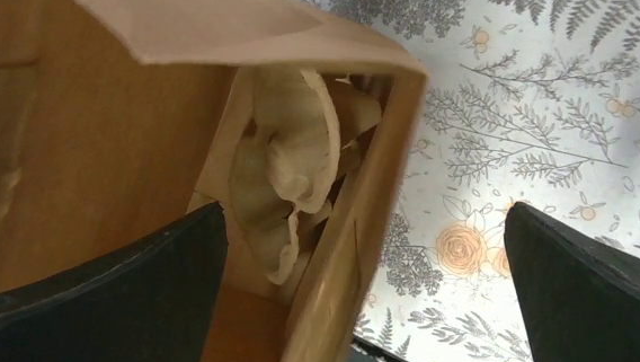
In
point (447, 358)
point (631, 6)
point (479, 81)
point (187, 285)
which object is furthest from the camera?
point (447, 358)

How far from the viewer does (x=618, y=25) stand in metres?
0.31

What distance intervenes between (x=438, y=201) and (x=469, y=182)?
2.9 centimetres

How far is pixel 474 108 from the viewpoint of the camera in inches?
14.27

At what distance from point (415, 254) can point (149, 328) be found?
1.047 ft

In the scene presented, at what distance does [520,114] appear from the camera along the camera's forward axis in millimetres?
346

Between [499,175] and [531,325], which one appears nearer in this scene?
[531,325]

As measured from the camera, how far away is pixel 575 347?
9.6cm

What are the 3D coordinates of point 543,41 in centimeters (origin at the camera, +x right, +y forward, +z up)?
(16.1, 33.2, 10.1)

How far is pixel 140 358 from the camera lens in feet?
0.33

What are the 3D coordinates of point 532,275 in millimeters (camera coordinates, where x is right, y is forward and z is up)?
(54, 121, -24)

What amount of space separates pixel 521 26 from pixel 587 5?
0.152 feet

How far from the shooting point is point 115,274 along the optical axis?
0.09 meters

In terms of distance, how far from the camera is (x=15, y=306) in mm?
78

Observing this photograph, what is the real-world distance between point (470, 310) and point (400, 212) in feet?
0.31

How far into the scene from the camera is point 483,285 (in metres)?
0.37

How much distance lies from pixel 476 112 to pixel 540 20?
0.08m

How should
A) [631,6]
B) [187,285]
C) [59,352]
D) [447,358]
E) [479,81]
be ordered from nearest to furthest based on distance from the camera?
1. [59,352]
2. [187,285]
3. [631,6]
4. [479,81]
5. [447,358]

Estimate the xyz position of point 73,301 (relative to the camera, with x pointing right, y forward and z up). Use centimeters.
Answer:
(-3.8, 8.0, -1.9)

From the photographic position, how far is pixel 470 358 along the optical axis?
1.261ft

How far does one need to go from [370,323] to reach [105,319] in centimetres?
36.3

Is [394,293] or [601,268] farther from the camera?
[394,293]

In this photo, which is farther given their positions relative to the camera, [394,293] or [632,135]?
[394,293]
